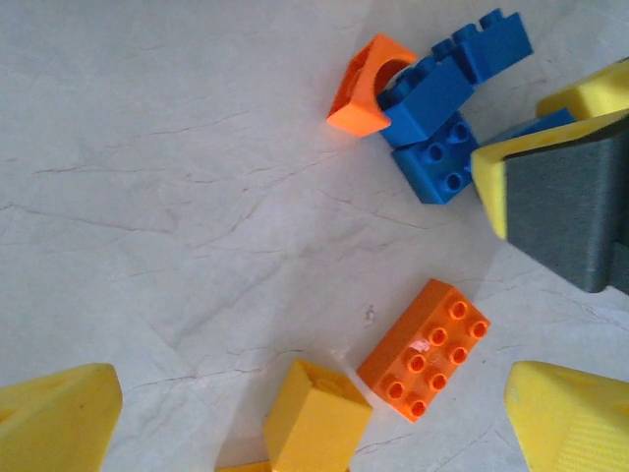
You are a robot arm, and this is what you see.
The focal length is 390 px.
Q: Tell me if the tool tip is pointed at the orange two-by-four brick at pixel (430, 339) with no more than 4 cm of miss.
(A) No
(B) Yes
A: A
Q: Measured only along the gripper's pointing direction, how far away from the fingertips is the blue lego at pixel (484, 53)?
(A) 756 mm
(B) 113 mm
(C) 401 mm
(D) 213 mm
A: B
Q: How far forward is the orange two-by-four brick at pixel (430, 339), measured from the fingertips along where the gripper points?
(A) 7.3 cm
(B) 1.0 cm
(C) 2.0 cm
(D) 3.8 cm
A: A
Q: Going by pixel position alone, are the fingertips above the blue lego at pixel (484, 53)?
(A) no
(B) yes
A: A
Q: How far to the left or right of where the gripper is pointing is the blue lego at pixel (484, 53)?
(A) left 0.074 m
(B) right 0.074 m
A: B
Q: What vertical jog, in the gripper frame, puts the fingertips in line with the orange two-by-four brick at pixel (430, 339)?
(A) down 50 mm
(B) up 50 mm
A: A
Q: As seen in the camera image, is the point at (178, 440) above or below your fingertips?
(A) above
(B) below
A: B
